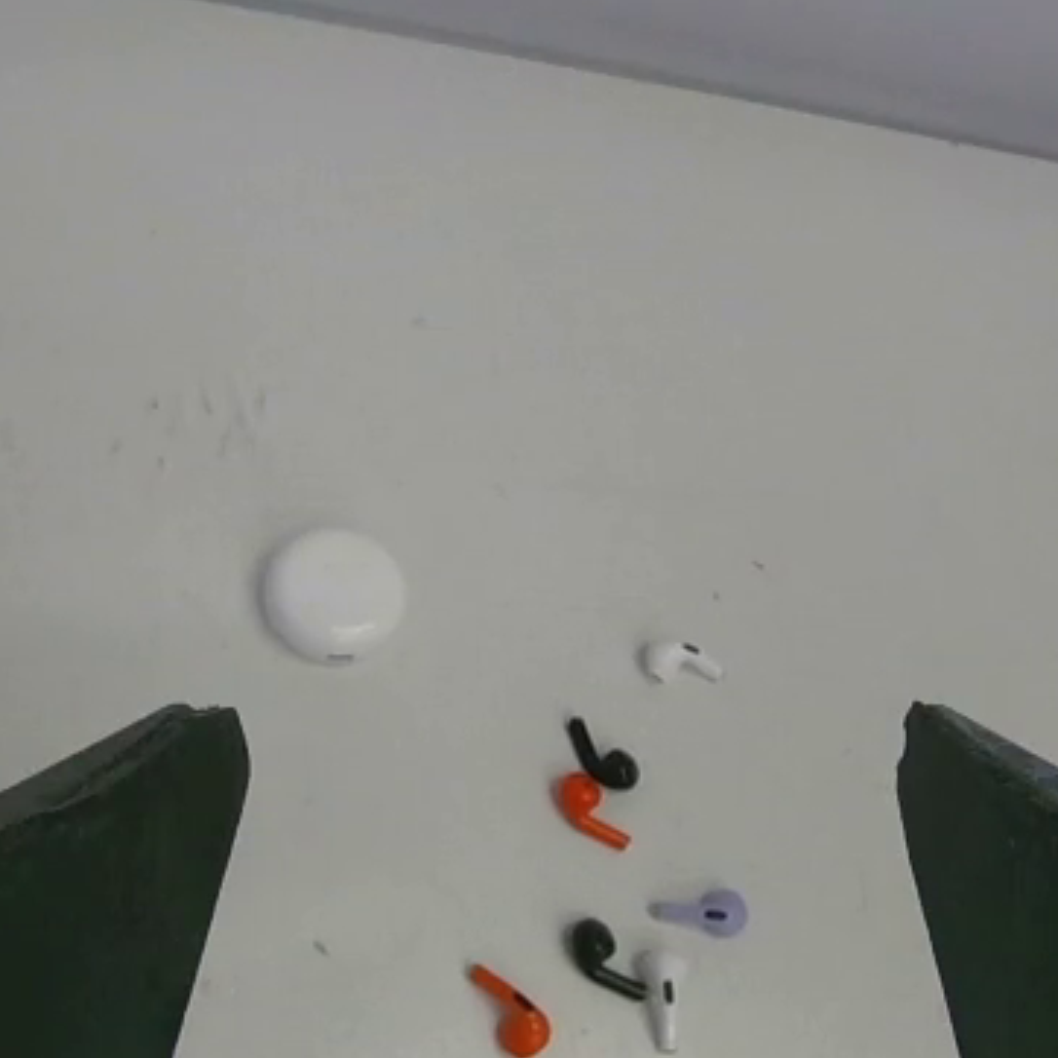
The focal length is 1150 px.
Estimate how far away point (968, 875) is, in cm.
12.2
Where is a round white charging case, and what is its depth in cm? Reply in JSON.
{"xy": [334, 594], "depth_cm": 40.3}
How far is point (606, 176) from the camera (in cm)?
55.5
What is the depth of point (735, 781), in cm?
43.0
